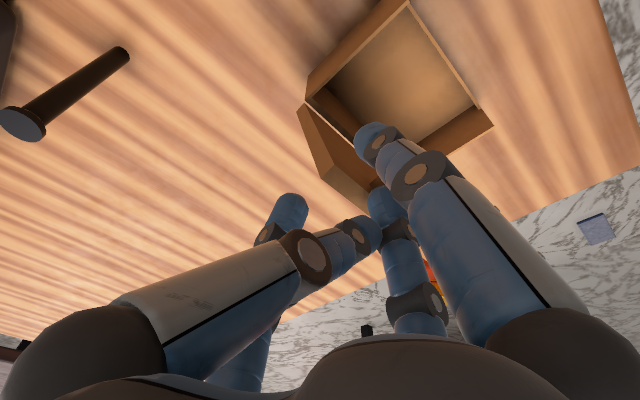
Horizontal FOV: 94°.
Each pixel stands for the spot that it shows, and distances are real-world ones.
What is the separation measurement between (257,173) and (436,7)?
0.295 meters

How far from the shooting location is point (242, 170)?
1.446 feet

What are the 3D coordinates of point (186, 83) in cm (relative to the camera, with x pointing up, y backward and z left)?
(13.6, -35.2, 15.6)

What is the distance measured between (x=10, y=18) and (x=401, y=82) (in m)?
0.395

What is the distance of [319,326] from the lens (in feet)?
8.451

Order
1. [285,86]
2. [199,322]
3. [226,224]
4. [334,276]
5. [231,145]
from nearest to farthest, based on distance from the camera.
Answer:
1. [199,322]
2. [334,276]
3. [285,86]
4. [231,145]
5. [226,224]

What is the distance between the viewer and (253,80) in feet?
1.138

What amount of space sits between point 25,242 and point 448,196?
2.589ft

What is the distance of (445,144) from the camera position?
350mm

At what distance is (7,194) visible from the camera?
491mm

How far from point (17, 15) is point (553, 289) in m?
0.478

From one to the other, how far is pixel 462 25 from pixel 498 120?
131 millimetres

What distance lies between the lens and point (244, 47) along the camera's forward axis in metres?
0.322

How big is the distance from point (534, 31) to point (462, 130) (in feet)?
0.369

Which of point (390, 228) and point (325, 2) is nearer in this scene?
point (390, 228)

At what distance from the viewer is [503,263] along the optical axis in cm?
6.0

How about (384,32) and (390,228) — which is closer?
(390,228)

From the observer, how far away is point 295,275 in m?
0.089

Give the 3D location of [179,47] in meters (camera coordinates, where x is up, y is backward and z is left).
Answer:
(0.164, -0.324, 0.151)

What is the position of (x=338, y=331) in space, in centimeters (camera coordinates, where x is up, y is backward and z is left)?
(-115.1, -263.7, -16.2)

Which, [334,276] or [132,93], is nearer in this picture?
[334,276]

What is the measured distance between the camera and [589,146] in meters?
0.395

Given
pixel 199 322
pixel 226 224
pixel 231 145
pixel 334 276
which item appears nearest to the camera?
pixel 199 322
